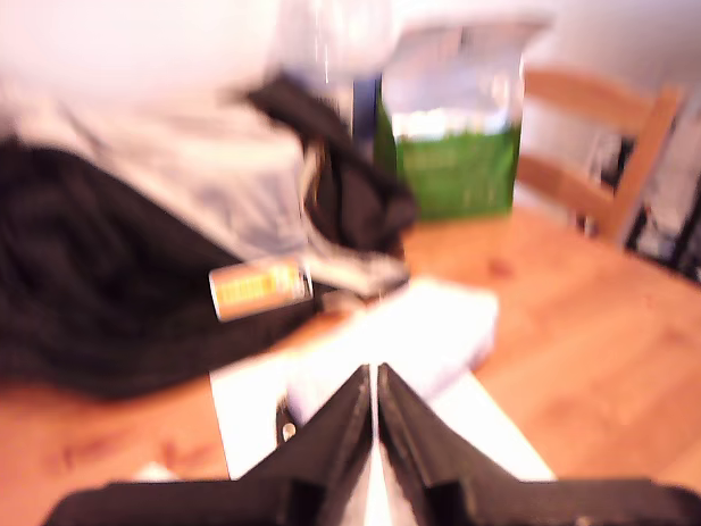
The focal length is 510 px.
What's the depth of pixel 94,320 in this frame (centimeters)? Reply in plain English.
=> The depth at pixel 94,320 is 40.9 cm.
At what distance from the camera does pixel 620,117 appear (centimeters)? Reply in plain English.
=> Pixel 620,117 has a depth from the camera of 70.0 cm.
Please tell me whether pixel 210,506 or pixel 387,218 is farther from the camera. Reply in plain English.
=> Checking pixel 210,506 against pixel 387,218, the farther from the camera turns out to be pixel 387,218.
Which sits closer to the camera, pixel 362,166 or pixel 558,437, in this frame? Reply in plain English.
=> For pixel 362,166 versus pixel 558,437, closer to the camera is pixel 558,437.
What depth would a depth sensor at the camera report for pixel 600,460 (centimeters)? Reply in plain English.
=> The camera sees pixel 600,460 at a depth of 36.9 cm.
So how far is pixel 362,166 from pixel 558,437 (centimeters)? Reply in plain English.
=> Measured point to point, pixel 362,166 and pixel 558,437 are 34.4 cm apart.
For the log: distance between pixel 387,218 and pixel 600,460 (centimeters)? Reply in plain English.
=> Pixel 387,218 and pixel 600,460 are 30.1 cm apart.
